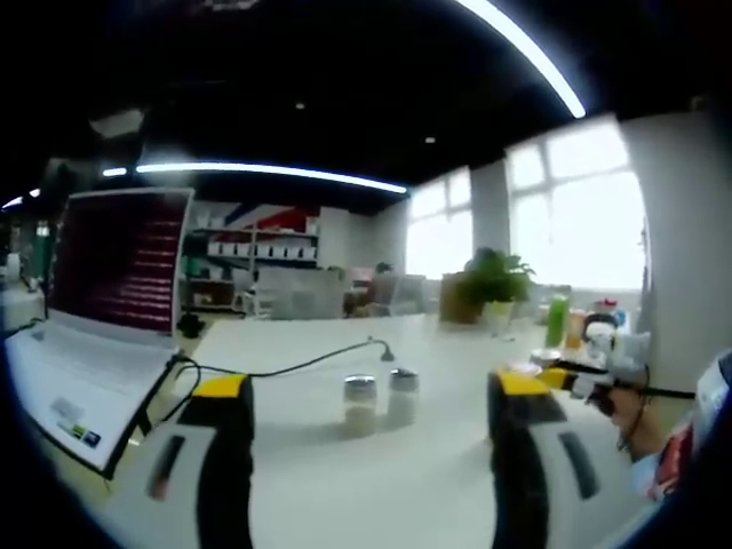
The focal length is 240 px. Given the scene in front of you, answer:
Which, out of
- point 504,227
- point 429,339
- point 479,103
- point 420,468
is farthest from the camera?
point 504,227

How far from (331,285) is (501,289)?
1082 millimetres

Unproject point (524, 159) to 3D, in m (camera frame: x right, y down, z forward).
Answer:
(1.868, -1.376, 2.270)

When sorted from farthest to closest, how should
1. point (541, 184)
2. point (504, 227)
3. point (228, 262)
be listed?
1. point (228, 262)
2. point (504, 227)
3. point (541, 184)

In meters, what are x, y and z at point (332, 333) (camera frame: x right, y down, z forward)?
(-0.159, 0.245, 0.915)

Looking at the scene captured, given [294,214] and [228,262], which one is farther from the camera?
[294,214]

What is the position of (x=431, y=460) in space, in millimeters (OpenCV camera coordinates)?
(76, 242, 229)

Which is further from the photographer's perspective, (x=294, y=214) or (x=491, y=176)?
(x=294, y=214)

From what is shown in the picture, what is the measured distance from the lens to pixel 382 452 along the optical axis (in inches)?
9.88

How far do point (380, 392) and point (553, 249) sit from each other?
8.423 ft

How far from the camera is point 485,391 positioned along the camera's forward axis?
0.41 meters

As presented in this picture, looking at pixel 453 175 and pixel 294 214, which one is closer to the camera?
pixel 453 175

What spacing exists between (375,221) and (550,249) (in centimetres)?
430.2

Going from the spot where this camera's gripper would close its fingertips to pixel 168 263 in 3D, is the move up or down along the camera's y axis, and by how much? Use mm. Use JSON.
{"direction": "up", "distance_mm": 62}

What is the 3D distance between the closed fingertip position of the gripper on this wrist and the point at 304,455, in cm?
22.9

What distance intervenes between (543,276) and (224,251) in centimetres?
546.6

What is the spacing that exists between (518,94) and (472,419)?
2.90 m

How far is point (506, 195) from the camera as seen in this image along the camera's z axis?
2.58m

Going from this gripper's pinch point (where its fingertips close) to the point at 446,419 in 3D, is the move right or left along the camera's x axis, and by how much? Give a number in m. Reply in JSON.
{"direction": "right", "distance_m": 0.125}

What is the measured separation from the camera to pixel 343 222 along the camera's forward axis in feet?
18.07

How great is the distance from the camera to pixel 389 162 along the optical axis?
3.67 meters

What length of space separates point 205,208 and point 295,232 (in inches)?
85.96

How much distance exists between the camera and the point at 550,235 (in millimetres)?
2068

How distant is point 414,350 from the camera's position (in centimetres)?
72.5

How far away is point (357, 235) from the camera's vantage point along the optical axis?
18.454 feet

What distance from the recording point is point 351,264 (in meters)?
5.48

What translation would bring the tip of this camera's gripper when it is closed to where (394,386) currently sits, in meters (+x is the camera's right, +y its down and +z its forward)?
(0.035, 0.122, 0.206)
